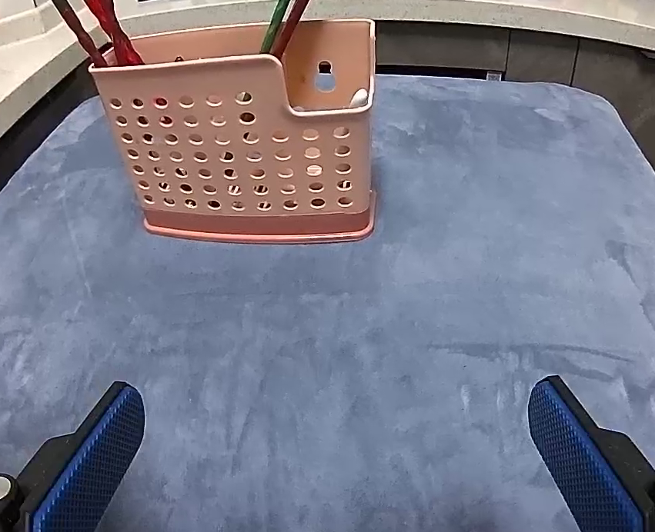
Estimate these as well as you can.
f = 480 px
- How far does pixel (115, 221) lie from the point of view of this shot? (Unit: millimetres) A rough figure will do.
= 387
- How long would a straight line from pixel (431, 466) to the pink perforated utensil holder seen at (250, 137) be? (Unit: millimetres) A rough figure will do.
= 225
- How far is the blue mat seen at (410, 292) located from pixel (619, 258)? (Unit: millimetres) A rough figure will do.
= 172
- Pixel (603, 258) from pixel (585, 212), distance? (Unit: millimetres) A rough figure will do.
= 53
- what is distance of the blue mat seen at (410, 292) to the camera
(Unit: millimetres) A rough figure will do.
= 315
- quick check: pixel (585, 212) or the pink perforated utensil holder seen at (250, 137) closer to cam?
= pink perforated utensil holder seen at (250, 137)
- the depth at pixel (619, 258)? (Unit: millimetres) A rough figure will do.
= 320
